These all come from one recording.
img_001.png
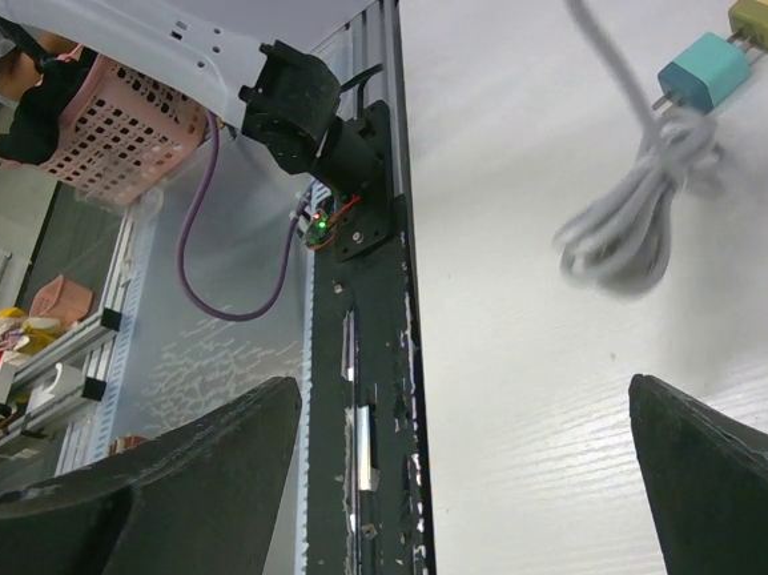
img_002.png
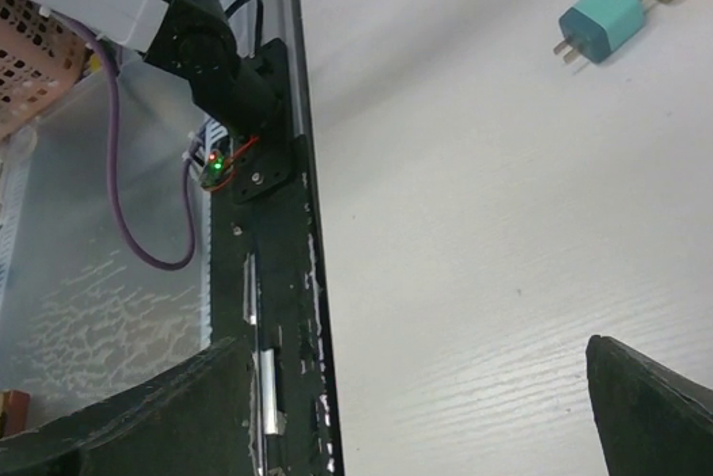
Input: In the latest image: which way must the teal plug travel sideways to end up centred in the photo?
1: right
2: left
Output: 2
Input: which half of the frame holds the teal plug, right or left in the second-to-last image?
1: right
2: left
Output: 1
